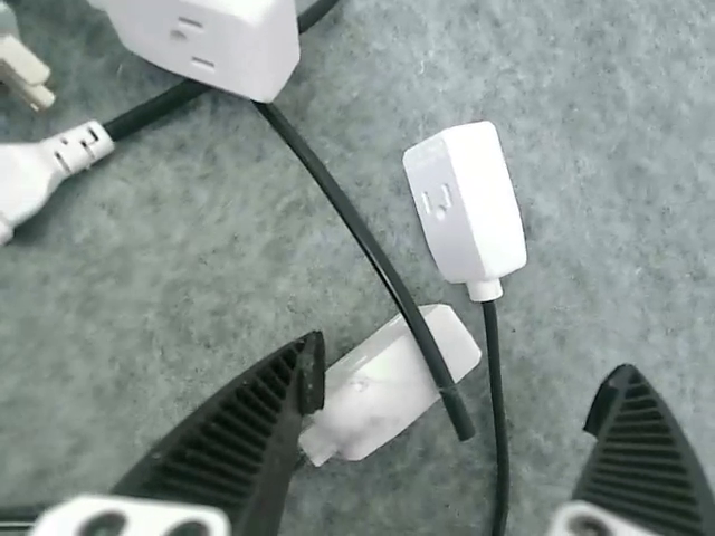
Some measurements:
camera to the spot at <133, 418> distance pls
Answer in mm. About 136 mm
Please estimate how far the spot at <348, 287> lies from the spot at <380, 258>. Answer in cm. About 2.4 cm
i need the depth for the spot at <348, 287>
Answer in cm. About 16.5 cm
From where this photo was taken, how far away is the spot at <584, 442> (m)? About 0.194 m
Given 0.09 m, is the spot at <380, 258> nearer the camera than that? No
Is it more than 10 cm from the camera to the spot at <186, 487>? No
